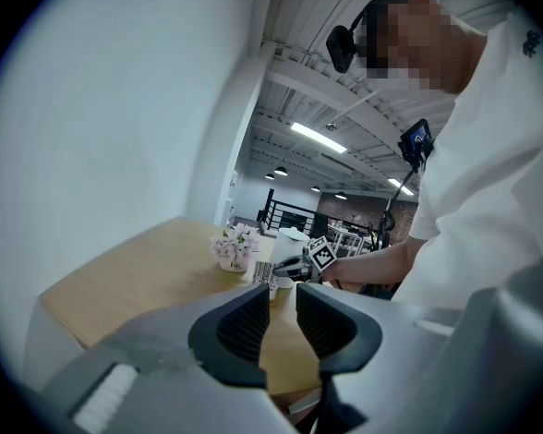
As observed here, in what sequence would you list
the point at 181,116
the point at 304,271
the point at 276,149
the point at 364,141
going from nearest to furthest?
the point at 304,271 → the point at 181,116 → the point at 364,141 → the point at 276,149

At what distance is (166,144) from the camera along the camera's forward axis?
1.843 feet

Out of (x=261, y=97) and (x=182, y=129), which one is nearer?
(x=182, y=129)

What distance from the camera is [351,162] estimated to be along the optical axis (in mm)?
3177

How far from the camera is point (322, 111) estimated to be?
2006mm

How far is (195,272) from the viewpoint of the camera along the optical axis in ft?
1.488

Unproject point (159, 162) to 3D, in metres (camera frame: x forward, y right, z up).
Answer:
(0.556, -0.555, 0.260)

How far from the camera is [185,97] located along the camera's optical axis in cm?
52.8

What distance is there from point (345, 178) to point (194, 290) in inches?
184.97

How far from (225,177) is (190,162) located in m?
0.377

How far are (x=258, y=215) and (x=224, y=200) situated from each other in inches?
111.02

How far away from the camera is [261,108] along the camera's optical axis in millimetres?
2452

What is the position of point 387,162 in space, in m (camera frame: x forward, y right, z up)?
(2.633, 2.808, 1.319)

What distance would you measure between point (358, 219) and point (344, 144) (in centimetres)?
219.6

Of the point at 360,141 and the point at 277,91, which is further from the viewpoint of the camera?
the point at 360,141

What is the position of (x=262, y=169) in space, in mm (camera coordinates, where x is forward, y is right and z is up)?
(4141, -275, 1465)

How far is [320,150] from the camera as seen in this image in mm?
3148

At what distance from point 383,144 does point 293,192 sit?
8.835 feet

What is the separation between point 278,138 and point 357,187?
289.5cm

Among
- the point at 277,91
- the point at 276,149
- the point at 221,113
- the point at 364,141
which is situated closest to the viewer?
the point at 221,113

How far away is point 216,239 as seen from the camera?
48.4cm

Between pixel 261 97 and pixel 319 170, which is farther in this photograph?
pixel 319 170

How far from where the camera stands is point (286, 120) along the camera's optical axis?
2.649 m
